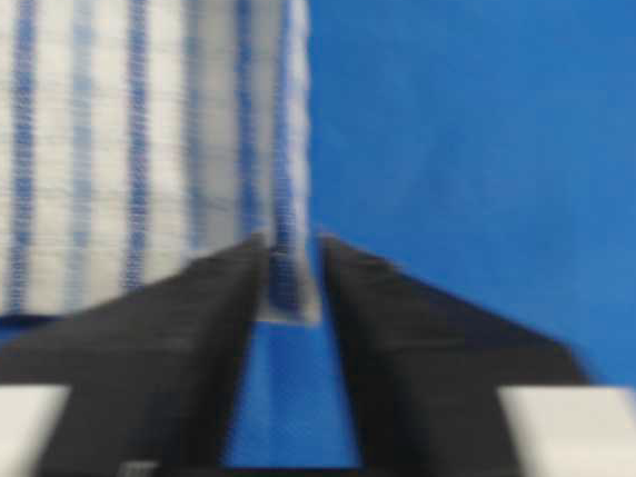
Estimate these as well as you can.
<question>Distance between point [82, 103] and point [289, 403] please
Answer in cm. Digits only.</question>
<answer>9.9</answer>
<question>How much distance separates the camera from point [538, 39] in cm? Digits only.</question>
<answer>24.0</answer>
<question>Give me the depth of point [251, 50]. Answer in cm. Digits only.</question>
<answer>20.5</answer>
<question>I want the depth gap: how far behind point [289, 403] is point [519, 131] in cm? Digits only.</question>
<answer>3.4</answer>
